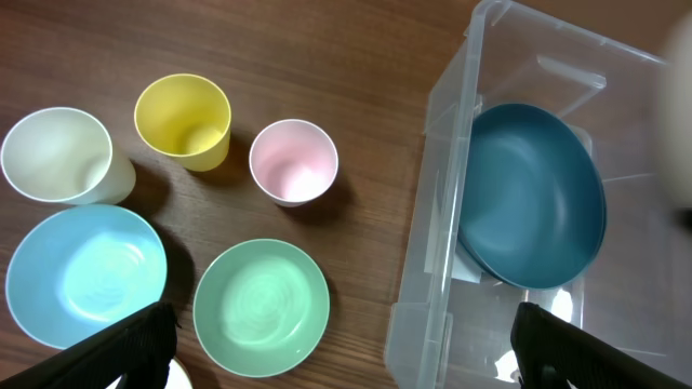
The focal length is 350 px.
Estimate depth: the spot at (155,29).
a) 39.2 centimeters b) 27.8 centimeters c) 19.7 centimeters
a
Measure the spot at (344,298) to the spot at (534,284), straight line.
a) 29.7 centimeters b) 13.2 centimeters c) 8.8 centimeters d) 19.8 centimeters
d
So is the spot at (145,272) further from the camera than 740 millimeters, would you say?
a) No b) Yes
a
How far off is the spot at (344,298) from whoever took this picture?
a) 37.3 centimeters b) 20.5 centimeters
a
